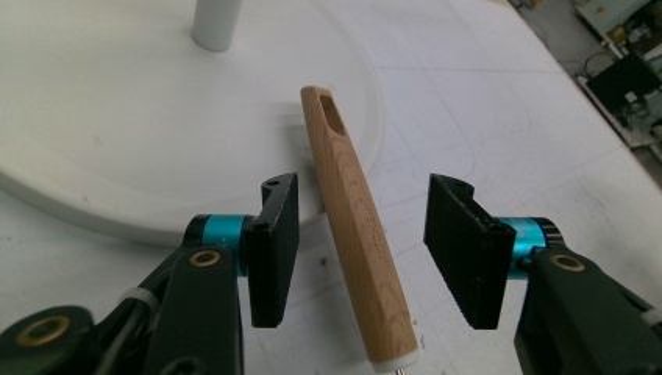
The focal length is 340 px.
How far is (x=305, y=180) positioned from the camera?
154 mm

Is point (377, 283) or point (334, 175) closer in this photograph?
point (377, 283)

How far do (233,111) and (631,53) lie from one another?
355.9 centimetres

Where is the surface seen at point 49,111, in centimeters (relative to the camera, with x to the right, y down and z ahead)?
(-9.7, -2.6, 11.6)

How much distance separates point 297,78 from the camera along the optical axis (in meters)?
0.18

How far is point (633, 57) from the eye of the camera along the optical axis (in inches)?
102.29

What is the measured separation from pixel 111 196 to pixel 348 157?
0.09 metres

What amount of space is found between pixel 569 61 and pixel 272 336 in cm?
384.8

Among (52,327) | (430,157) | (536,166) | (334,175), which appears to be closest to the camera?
(52,327)

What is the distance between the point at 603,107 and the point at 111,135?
11.689 feet

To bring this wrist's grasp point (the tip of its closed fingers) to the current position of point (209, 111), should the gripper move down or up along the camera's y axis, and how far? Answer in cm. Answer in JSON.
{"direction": "up", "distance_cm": 4.0}

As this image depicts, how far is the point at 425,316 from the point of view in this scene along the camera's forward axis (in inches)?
6.41

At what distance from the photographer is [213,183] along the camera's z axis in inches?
5.20

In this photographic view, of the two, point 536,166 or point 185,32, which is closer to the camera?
point 185,32

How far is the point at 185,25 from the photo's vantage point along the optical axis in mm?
165

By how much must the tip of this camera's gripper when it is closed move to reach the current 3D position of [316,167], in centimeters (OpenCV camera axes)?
(-1.6, -1.6, 3.8)

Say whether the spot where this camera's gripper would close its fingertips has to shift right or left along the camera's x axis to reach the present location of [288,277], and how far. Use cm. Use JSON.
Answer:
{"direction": "left", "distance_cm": 2.0}

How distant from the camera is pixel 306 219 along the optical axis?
14.7 cm

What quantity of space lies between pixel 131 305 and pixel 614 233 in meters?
0.38

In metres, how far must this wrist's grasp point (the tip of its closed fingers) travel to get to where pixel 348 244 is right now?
0.02

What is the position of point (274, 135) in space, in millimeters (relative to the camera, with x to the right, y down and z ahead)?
(-27, -24, 157)

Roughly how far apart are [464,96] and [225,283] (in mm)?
287

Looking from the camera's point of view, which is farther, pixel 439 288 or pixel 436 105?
pixel 436 105

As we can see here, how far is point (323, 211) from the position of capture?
0.502 ft

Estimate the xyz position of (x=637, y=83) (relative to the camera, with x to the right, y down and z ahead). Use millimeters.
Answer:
(2361, -800, 2593)

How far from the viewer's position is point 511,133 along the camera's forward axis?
0.30 meters

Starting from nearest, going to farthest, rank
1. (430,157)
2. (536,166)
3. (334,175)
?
(334,175)
(430,157)
(536,166)
